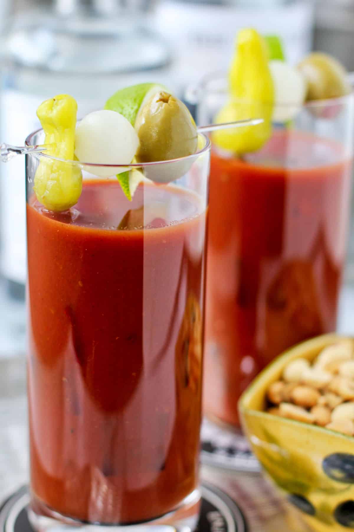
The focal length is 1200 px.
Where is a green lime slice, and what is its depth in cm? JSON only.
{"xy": [131, 113], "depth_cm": 43.3}
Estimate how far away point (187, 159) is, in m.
0.43
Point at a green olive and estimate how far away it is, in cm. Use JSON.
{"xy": [165, 130], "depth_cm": 42.2}
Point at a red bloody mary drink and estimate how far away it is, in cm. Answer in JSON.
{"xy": [115, 313], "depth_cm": 43.5}
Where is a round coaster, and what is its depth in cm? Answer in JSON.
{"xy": [226, 449], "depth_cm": 57.1}
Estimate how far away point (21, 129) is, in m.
0.68
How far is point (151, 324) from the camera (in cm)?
44.2
